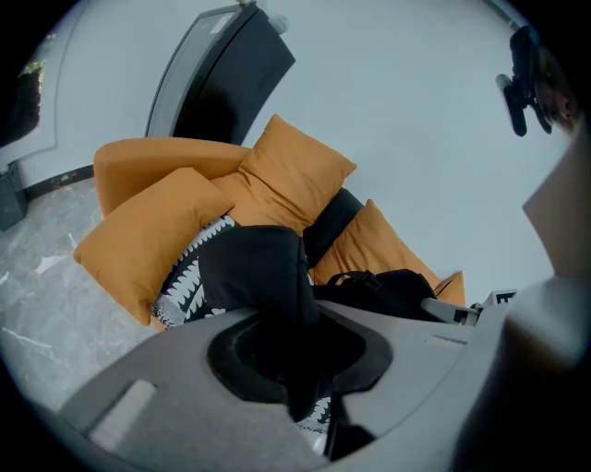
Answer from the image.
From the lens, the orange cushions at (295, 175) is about 45 cm away.
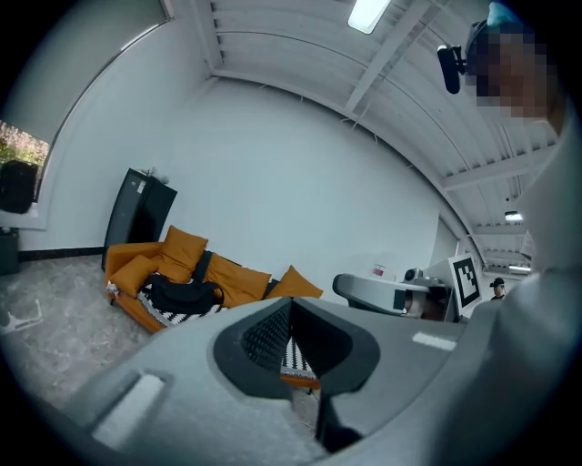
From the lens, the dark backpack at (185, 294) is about 69 cm away.
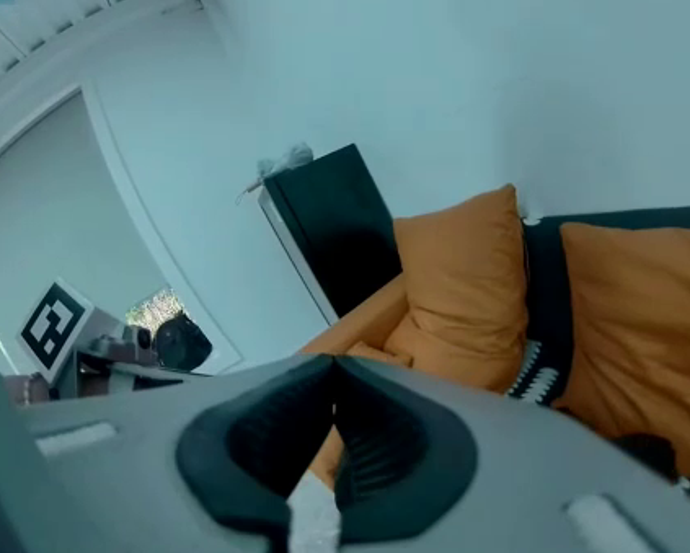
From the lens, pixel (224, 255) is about 133 cm away.
